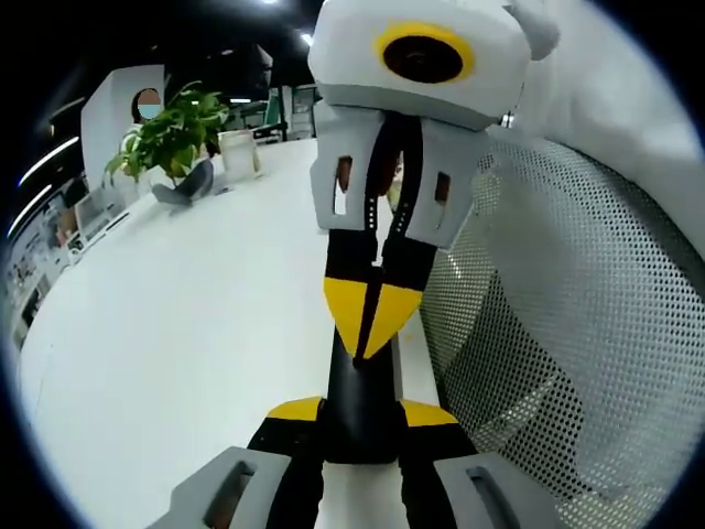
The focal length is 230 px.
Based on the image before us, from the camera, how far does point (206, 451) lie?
91mm

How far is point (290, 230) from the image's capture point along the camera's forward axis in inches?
11.20

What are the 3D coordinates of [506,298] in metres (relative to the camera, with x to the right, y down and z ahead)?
(0.109, 0.009, 0.158)

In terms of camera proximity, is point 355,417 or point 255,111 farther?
point 255,111

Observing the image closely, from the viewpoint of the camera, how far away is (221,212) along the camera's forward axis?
355 mm

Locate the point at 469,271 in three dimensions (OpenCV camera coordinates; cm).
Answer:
(9.2, -1.4, 19.3)

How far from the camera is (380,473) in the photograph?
9.5cm

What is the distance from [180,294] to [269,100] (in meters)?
1.75

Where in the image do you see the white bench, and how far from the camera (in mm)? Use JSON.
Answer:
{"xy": [198, 331], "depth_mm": 161}

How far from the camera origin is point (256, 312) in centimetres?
18.1

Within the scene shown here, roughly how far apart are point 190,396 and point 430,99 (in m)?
0.22

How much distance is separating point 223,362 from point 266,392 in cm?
4.5

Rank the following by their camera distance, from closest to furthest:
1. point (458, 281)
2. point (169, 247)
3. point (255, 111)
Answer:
point (458, 281) < point (169, 247) < point (255, 111)

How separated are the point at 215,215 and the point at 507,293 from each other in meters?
0.45

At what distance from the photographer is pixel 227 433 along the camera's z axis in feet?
0.34

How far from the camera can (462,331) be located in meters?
0.18

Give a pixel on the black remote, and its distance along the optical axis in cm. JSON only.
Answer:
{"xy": [358, 386], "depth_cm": 11.7}

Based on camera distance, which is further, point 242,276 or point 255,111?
point 255,111

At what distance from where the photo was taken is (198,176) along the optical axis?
1.379ft

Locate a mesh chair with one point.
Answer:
[551, 331]
